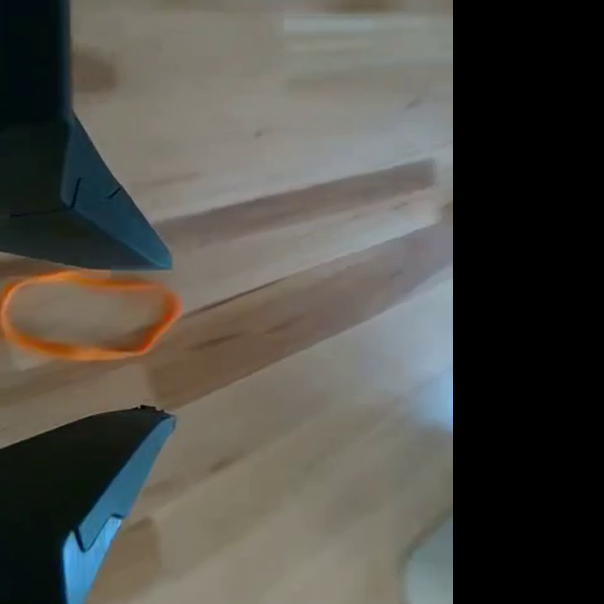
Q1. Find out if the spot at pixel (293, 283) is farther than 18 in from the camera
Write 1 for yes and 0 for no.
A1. 0

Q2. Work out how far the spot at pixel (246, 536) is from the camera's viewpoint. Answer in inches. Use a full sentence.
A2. The spot at pixel (246, 536) has a depth from the camera of 9 in.

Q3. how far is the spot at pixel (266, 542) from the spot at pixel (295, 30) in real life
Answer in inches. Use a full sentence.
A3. As the crow flies, the spot at pixel (295, 30) to the spot at pixel (266, 542) is 11 in.

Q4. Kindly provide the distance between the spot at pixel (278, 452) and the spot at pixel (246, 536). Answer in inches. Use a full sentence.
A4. The Euclidean distance from the spot at pixel (278, 452) to the spot at pixel (246, 536) measures 2 in.

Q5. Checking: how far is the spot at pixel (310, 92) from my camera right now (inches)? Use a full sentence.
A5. The distance between the lens and the spot at pixel (310, 92) is 9 in.

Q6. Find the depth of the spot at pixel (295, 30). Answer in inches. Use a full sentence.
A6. The photo places the spot at pixel (295, 30) at a depth of 8 in.

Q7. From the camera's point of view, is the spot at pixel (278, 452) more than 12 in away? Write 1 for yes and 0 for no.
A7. 0

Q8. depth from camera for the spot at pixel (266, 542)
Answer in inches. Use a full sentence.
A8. The camera sees the spot at pixel (266, 542) at a depth of 9 in.

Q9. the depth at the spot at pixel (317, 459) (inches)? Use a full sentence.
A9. From the viewpoint of this photo, the spot at pixel (317, 459) is 10 in away.

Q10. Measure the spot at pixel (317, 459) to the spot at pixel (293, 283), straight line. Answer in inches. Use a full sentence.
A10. The Euclidean distance from the spot at pixel (317, 459) to the spot at pixel (293, 283) measures 4 in.

